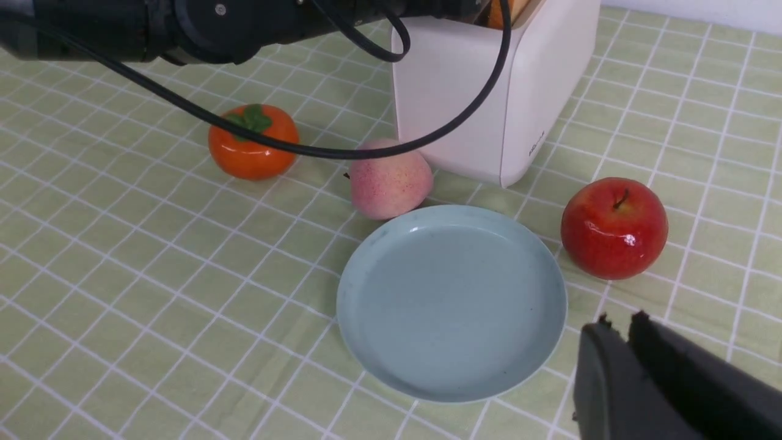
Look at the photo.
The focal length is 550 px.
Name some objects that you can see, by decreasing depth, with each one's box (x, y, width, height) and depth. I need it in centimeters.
1. orange object: [208, 104, 91, 76], 54.5 cm
2. pink peach: [348, 138, 85, 82], 48.1 cm
3. light blue plate: [337, 205, 230, 198], 46.6 cm
4. white box: [392, 0, 209, 188], 43.6 cm
5. red apple: [561, 177, 107, 103], 41.7 cm

